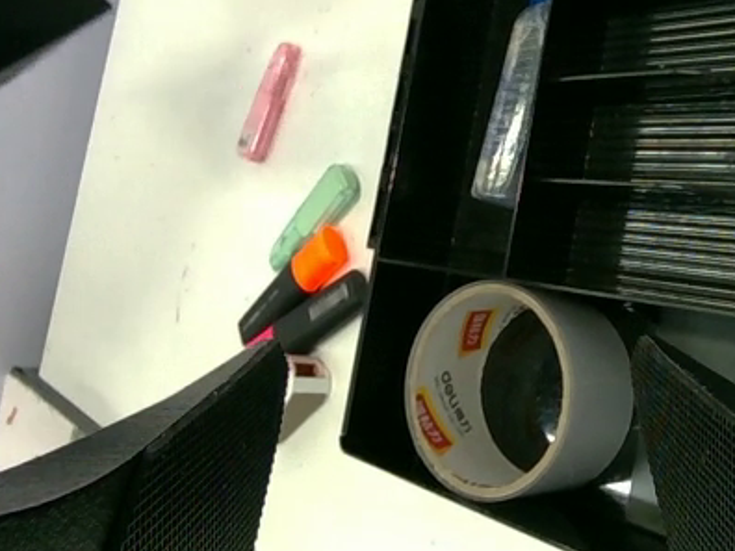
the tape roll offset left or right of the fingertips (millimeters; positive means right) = -2
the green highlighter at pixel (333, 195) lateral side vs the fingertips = left
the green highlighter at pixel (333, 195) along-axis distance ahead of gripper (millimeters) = 219
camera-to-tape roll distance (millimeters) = 312
